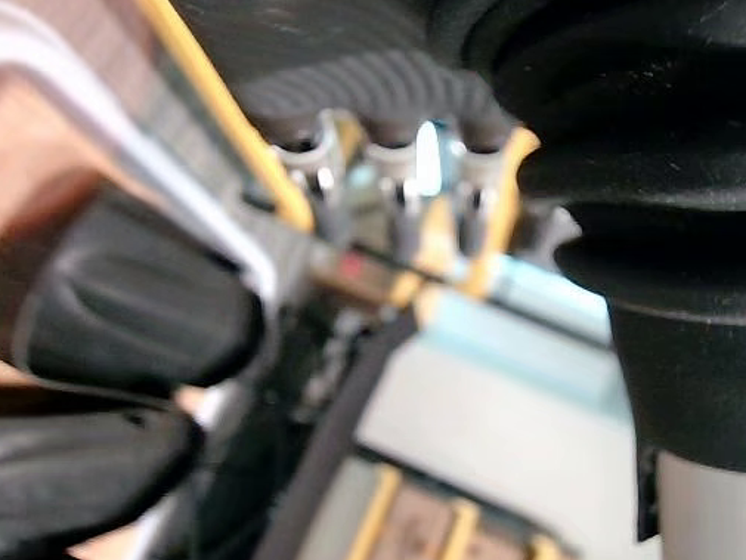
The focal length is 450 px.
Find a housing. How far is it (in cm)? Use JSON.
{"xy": [108, 309], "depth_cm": 30.7}
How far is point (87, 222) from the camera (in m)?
0.27
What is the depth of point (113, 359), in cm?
33.3
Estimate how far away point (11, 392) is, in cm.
27.9
